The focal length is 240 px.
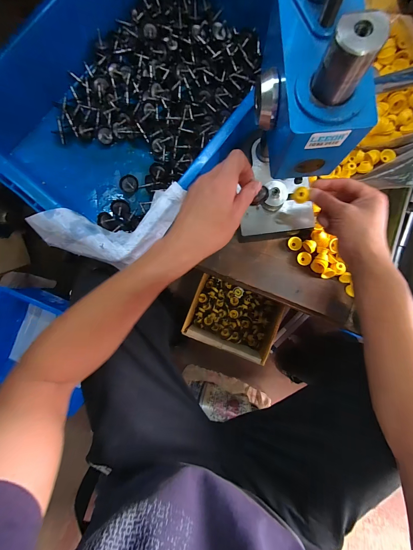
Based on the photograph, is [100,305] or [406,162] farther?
[406,162]

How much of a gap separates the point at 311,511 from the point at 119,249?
467 mm

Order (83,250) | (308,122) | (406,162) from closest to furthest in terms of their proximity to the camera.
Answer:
(308,122) → (83,250) → (406,162)

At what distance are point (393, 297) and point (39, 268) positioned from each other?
99.5 cm

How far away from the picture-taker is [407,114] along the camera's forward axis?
0.41 m

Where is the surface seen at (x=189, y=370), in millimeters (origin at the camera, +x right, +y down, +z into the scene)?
(-53, 301, 767)

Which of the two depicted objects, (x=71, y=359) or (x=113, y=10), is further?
(x=113, y=10)

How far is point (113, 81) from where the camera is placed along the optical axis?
0.46 metres

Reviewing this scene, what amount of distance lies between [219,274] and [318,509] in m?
0.38

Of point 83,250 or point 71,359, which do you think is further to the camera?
point 83,250

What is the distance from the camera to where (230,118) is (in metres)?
0.35

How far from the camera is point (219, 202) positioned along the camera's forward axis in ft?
0.83

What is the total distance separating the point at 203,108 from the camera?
1.478ft

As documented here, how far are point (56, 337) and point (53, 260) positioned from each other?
2.254 feet

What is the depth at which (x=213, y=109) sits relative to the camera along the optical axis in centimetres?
44.8

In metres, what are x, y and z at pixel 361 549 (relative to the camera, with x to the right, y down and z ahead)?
(0.482, 0.857, 0.763)

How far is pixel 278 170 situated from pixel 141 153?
0.32 metres

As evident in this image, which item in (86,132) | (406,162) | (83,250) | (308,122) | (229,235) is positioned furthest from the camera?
(86,132)

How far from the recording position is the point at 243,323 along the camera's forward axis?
0.71 metres

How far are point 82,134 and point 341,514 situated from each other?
29.00 inches

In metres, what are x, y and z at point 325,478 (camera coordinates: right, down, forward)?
(0.180, 0.308, 0.370)

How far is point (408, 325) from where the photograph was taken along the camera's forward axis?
28.1 centimetres

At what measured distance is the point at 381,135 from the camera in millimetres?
419
